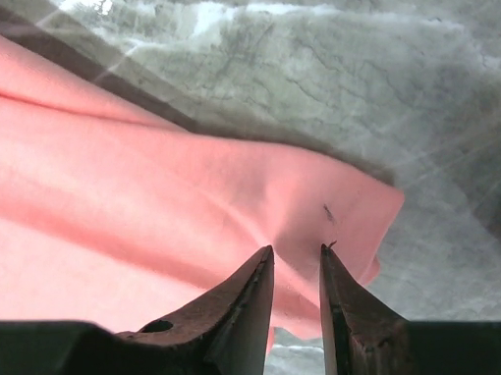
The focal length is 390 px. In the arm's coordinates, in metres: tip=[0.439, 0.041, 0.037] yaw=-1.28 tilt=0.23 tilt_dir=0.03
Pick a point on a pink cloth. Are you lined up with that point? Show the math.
Pink cloth: pixel (121, 212)
Spot straight below the gripper: (294, 241)
Gap right in the picture ≈ -0.066 m
Gap up in the picture ≈ 0.016 m
Picture right, in the arm's axes = (cos(yaw), sin(yaw)) = (cos(-1.28), sin(-1.28)) = (0.287, -0.958)
Picture up, in the arm's axes = (-sin(yaw), cos(yaw)) = (0.958, 0.287)
Move = gap right * picture right + gap up * picture up = -0.066 * (0.287, -0.958) + 0.016 * (0.958, 0.287) = (-0.004, 0.068) m
Goal = tip + move = (0.439, 0.041) + (-0.004, 0.068) = (0.435, 0.109) m
Length of the move = sqrt((-0.004)^2 + 0.068^2) = 0.068 m
Lined up (within 0.02 m)? 0.068 >= 0.02, so no
